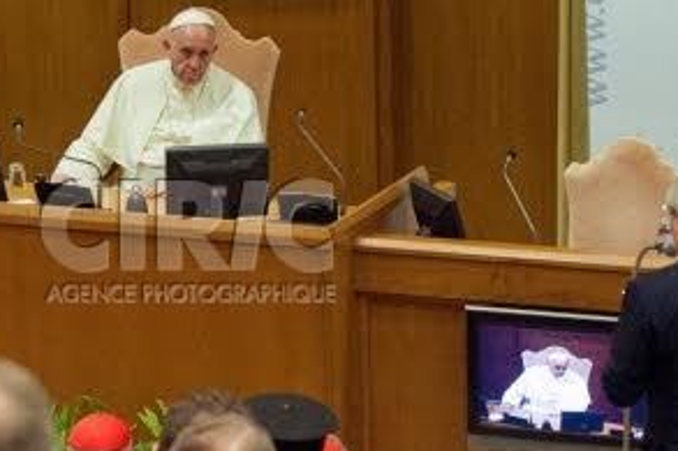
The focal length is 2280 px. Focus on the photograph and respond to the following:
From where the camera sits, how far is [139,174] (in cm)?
815

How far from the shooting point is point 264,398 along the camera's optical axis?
15.0ft

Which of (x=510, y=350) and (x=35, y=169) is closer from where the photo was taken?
(x=510, y=350)

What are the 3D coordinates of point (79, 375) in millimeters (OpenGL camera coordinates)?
(-743, -432, -6509)

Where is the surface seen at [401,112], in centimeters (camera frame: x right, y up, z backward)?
(26, 48, -960)

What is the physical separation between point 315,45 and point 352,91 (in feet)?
0.81

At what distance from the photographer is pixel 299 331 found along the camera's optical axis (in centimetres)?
632

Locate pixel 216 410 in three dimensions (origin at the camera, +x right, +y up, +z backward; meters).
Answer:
(-0.20, -0.30, -3.74)

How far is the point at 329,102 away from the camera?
9522mm

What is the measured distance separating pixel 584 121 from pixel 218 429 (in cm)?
592

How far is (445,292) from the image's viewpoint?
630 cm

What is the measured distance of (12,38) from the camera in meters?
9.88

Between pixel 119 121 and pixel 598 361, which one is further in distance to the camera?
pixel 119 121

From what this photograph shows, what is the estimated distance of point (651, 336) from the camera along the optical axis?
4.96 metres

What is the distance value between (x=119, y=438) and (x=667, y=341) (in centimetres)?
131

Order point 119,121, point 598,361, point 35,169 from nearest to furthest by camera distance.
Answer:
point 598,361 < point 119,121 < point 35,169

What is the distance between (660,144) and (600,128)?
24 cm

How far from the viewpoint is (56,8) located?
32.1ft

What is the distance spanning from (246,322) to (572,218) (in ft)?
5.75

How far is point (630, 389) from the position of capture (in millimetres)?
5012

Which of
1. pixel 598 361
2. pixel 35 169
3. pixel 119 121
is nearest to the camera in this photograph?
pixel 598 361

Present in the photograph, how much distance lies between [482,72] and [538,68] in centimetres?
24

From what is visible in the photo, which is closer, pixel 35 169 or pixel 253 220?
pixel 253 220
